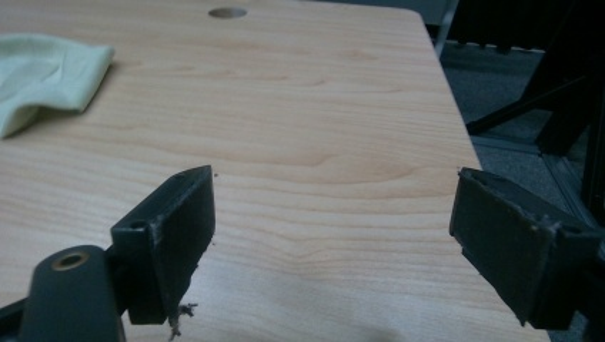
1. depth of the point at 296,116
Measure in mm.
Roughly 230 mm.
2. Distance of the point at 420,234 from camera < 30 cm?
Yes.
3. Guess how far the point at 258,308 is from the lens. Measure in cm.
Roughly 12.4 cm.
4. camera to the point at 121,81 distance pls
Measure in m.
Roughly 0.257 m.
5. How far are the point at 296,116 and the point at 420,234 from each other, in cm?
Roughly 12.2 cm.
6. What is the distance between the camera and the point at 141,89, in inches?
Roughly 9.8 in.
